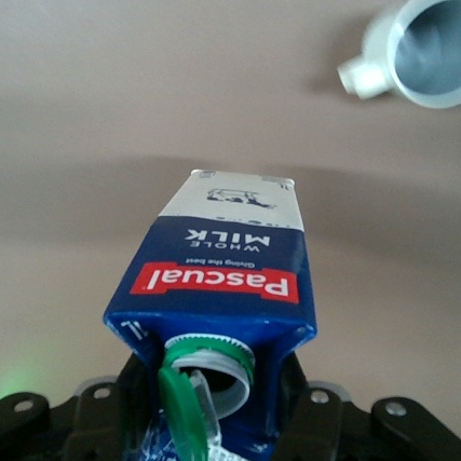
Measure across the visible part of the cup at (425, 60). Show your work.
Physical size ≈ 8.9 cm
Opposite edges: (397, 6), (450, 106)
Size in the image = √((450 − 397)² + (106 − 6)²) = 113 px
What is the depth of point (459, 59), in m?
0.37
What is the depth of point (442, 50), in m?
0.40
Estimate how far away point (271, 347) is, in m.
0.13
